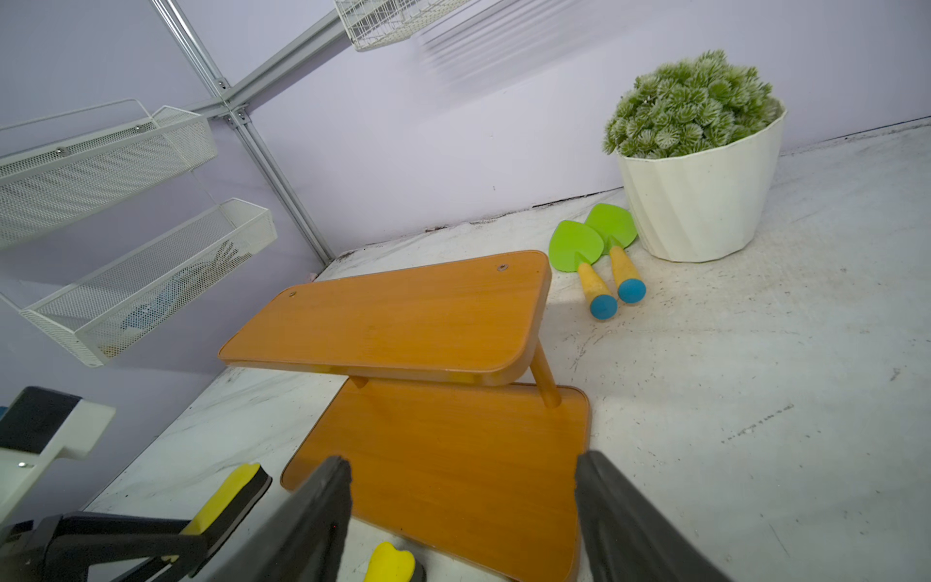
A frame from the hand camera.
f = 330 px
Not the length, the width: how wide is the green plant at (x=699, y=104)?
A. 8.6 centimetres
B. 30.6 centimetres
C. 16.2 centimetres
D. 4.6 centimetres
A
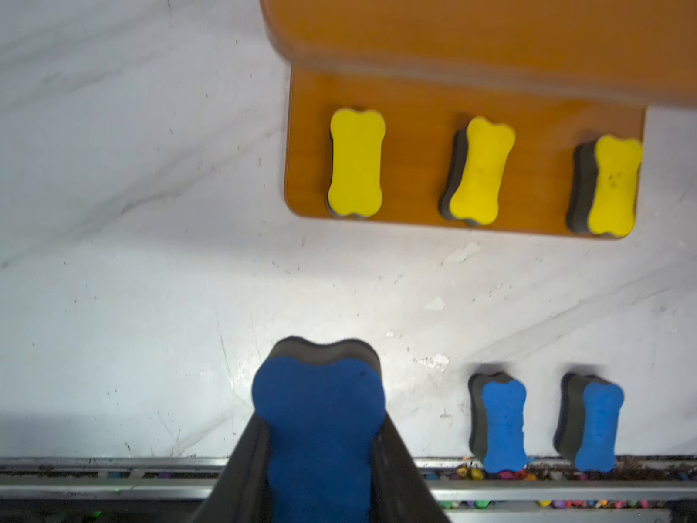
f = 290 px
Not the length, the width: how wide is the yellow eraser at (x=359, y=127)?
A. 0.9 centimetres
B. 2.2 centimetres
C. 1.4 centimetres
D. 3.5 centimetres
D
